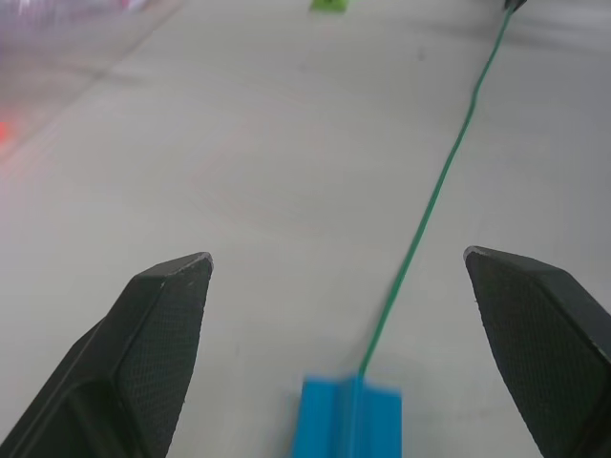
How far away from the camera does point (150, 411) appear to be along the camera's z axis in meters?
0.065

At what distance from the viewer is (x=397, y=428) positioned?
0.111 meters

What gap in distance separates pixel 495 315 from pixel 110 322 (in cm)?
8.0

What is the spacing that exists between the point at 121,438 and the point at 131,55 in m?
0.362

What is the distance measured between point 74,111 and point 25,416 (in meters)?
0.296

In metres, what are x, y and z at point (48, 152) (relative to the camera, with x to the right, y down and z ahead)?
(-0.178, -0.052, 0.259)

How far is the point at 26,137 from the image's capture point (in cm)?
27.0

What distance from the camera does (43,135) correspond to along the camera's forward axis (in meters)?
0.272

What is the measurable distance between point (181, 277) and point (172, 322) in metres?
0.011

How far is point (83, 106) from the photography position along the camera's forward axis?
0.294 m

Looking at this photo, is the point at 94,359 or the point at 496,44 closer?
the point at 94,359

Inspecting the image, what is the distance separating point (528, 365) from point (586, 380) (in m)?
0.014

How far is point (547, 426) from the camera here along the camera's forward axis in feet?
0.223

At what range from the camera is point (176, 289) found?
7.7cm

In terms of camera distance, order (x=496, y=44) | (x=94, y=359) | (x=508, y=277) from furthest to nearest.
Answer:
(x=496, y=44)
(x=508, y=277)
(x=94, y=359)

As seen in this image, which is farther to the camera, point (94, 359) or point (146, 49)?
point (146, 49)

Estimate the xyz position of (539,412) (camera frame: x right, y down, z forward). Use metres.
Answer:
(0.044, 0.035, 0.070)

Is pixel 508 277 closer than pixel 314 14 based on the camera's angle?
Yes

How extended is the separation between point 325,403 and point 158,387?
6.5 cm

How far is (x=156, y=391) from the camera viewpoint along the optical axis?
0.220 feet

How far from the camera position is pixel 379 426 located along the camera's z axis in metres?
0.111

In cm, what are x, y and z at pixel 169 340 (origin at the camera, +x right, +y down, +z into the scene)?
(-2.6, 2.2, 7.3)

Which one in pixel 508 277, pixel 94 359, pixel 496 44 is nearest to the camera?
pixel 94 359
